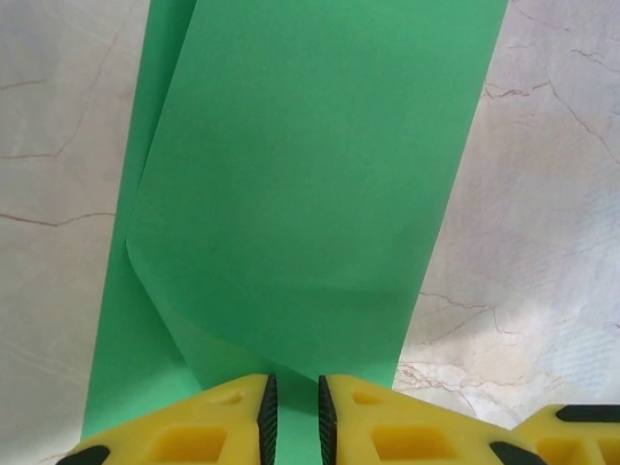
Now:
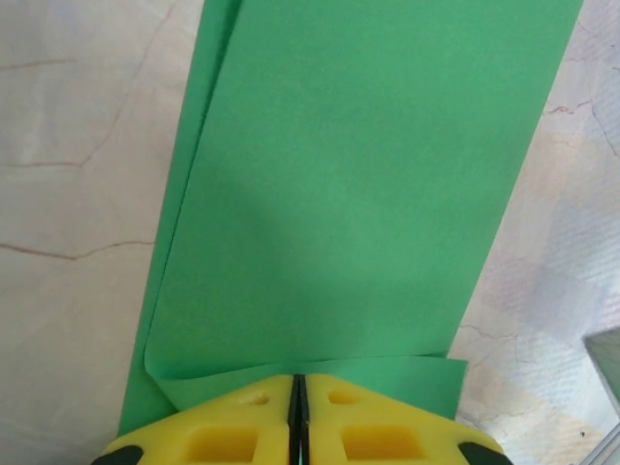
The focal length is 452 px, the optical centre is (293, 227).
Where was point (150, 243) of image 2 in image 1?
[115, 214]
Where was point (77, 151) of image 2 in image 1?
[52, 146]
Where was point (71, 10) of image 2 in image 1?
[40, 45]
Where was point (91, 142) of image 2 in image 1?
[62, 139]
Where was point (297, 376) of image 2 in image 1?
on the gripper
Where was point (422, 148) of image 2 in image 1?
[361, 133]
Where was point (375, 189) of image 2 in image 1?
[317, 170]
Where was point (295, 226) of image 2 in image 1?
[242, 201]
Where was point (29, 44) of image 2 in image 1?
[11, 71]
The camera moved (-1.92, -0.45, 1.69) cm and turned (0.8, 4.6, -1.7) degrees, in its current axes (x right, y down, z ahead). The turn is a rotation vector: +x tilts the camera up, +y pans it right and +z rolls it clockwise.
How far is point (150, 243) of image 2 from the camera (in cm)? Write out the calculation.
Match in image 1: (115, 214)
Lens distortion: small
Without the rotation = (115, 214) rotated by (-0.8, -4.6, 1.7) degrees = (72, 214)
Disparity in x = 72 - 150 = -78 px
Pixels from centre = 72 - 293 = -221 px
Depth = (focal length * move right - pixels from centre * move ahead) / disparity = (452 * (-1.92) - (-221) * 1.69) / (-78) = (-867.84 - (-373.49)) / (-78) = -494.35 / (-78) = 6.3 cm
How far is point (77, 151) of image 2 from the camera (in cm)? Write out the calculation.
Match in image 1: (52, 146)
Lens distortion: small
Without the rotation = (52, 146) rotated by (-0.8, -4.6, 1.7) degrees = (7, 141)
Disparity in x = 7 - 77 = -70 px
Pixels from centre = 7 - 293 = -286 px
Depth = (focal length * move right - pixels from centre * move ahead) / disparity = (452 * (-1.92) - (-286) * 1.69) / (-70) = (-867.84 - (-483.34)) / (-70) = -384.5 / (-70) = 5.5 cm
